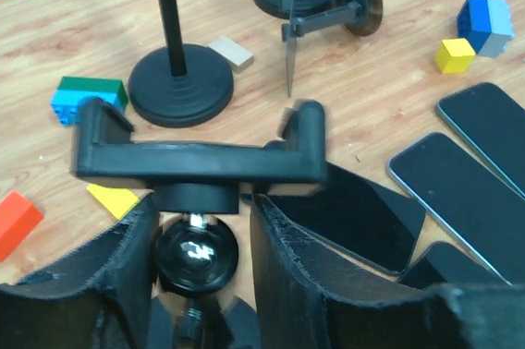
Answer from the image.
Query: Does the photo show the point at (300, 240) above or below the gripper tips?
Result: Below.
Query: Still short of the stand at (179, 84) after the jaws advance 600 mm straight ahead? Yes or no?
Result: No.
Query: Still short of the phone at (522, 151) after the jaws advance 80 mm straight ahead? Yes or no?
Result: Yes.
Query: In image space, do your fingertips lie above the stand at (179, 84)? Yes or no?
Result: No.
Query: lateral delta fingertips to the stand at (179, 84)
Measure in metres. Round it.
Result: Left by 0.03 m.
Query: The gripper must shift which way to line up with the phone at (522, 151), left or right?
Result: Right.
